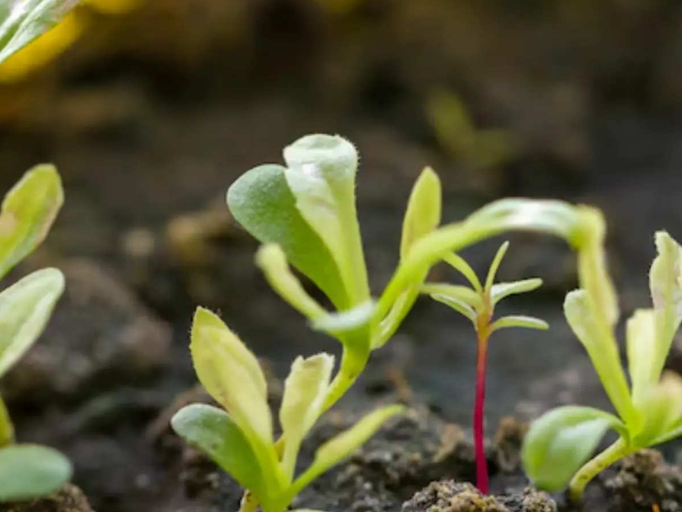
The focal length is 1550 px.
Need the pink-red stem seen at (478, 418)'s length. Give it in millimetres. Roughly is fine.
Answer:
Estimated 17mm.
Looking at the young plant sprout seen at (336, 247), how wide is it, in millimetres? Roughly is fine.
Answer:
It's about 34mm across.
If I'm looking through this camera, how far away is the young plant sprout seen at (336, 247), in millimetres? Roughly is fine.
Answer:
Maybe 151mm.
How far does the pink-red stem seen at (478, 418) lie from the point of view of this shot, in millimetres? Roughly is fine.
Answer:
164mm.
